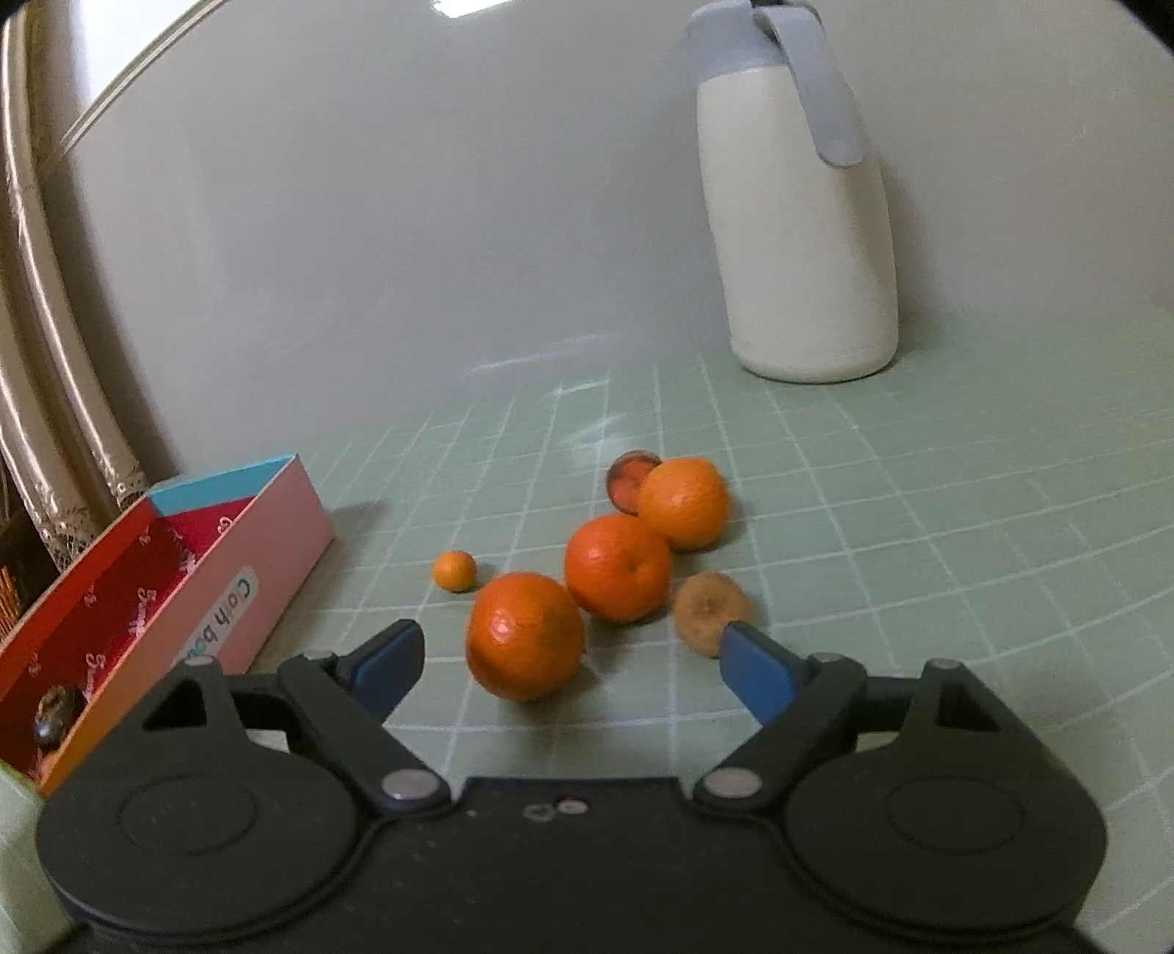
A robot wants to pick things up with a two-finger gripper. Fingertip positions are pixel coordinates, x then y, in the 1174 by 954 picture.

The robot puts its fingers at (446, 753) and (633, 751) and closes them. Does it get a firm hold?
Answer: No

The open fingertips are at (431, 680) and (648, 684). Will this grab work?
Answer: Yes

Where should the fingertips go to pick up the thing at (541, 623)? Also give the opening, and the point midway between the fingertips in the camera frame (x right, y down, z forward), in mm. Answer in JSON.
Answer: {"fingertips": [[435, 697], [644, 643]], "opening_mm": 75, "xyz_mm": [-12, 59, 176]}

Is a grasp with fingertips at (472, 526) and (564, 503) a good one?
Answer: No

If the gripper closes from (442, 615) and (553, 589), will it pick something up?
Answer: No

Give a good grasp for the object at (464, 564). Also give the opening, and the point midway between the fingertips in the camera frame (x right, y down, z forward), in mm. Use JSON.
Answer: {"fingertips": [[400, 609], [519, 550]], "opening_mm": 61, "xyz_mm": [-51, 38, 243]}

